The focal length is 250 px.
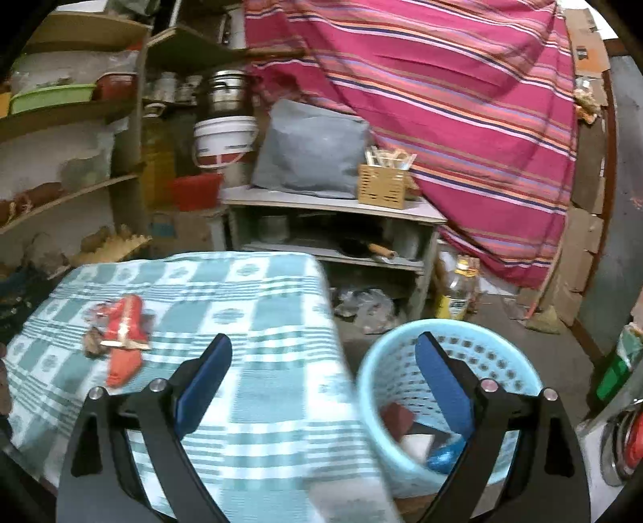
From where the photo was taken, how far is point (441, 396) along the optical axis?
0.08 meters

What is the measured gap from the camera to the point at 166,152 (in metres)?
0.87

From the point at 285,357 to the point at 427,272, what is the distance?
2.184ft

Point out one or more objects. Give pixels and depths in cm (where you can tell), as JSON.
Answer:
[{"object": "light-blue basket", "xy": [370, 386], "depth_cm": 22.9}, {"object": "wrappers", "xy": [125, 334], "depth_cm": 25.6}, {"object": "blue bag", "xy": [444, 457]}, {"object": "oil bottle", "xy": [456, 294], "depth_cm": 98.7}]

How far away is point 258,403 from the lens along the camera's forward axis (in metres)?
0.23

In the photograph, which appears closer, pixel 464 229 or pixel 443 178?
pixel 443 178

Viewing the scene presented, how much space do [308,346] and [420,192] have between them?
3.108ft

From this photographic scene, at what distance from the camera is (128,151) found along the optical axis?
66.0cm

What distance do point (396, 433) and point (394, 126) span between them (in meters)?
1.07

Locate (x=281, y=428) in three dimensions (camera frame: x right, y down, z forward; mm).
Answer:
(-40, 161, 201)

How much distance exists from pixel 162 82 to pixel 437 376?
140.9 centimetres

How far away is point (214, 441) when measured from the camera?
7.06 inches

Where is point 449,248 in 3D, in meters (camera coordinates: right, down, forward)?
(0.660, -0.082, 1.167)

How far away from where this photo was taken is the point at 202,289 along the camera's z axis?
0.43 meters

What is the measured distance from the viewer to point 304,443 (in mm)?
186

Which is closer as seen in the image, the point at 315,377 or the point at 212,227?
the point at 315,377

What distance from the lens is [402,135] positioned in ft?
3.04

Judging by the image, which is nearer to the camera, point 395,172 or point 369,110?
point 395,172
